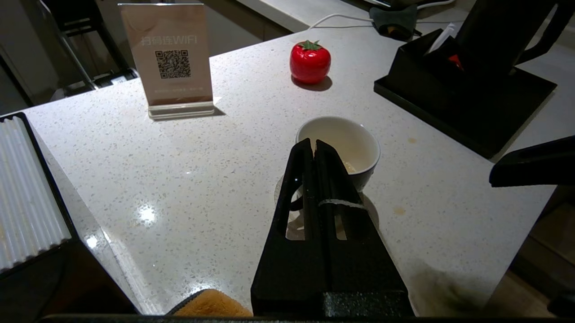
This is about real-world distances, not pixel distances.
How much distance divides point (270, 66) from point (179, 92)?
21.3 centimetres

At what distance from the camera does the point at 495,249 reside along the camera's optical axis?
0.36m

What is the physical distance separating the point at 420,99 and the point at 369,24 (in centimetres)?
39.7

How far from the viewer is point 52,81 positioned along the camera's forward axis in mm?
1323

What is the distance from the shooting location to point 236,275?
12.06 inches

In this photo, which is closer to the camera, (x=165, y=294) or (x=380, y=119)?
(x=165, y=294)

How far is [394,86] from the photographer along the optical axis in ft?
1.78

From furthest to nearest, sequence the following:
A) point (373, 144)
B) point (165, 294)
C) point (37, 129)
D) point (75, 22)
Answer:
point (75, 22) > point (37, 129) > point (373, 144) > point (165, 294)

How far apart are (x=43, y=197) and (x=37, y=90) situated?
1.53m

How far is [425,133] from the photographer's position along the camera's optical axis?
49.9 cm

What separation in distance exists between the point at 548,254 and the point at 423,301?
3.871 feet

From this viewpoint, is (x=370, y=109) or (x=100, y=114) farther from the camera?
(x=370, y=109)

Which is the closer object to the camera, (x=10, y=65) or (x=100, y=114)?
(x=100, y=114)

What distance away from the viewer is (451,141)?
49.1 cm

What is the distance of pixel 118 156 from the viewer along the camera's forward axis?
395 mm

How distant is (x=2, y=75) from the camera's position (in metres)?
1.13

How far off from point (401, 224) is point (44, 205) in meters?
0.35

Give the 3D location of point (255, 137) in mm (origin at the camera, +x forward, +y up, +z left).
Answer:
(452, 43, 51)

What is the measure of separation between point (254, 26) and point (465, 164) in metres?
0.79

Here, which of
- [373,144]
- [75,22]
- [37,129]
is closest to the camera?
[373,144]

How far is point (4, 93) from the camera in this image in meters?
1.16

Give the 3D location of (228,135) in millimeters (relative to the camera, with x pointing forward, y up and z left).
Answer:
(449, 46, 92)

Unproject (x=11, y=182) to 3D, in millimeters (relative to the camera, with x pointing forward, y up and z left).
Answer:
(175, -11, 168)
